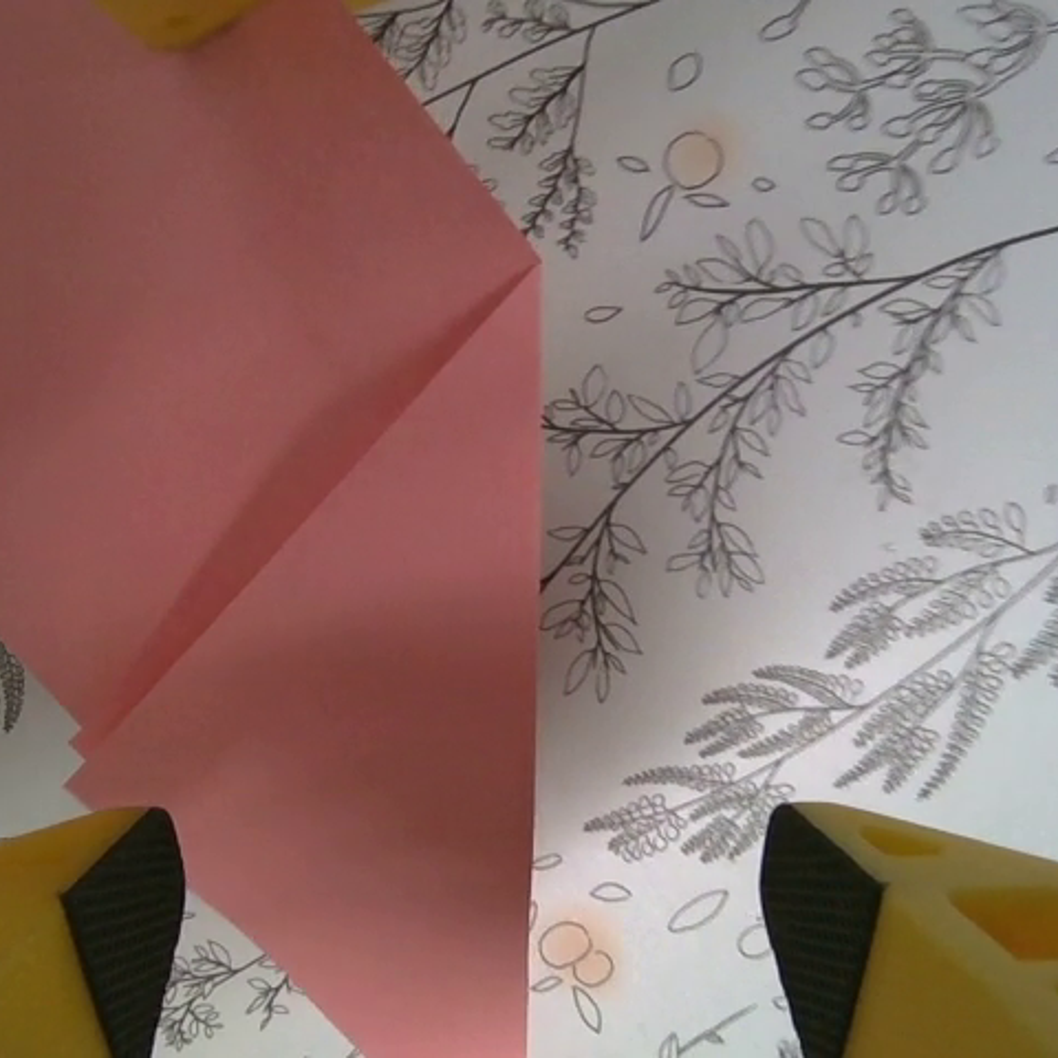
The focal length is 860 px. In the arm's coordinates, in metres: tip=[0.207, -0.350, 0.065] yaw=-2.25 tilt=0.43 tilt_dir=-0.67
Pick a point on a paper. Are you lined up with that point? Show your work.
Paper: at (78, 276)
Where the gripper would land: (471, 747)
Gap right in the picture: about -0.057 m
Gap up in the picture: about 0.072 m
Picture right, in the arm's axes = (cos(yaw), sin(yaw)) = (cos(-2.25), sin(-2.25)) = (-0.628, -0.778)
Picture up, in the arm's axes = (-sin(yaw), cos(yaw)) = (0.778, -0.628)
Move = gap right * picture right + gap up * picture up = -0.057 * (-0.628, -0.778) + 0.072 * (0.778, -0.628) = (0.092, -0.001) m
Target = tip + move = (0.207, -0.350) + (0.092, -0.001) = (0.299, -0.351) m
Length of the move = sqrt(0.092^2 + (-0.001)^2) = 0.092 m
Lined up (within 0.02 m)? 0.092 >= 0.02, so no
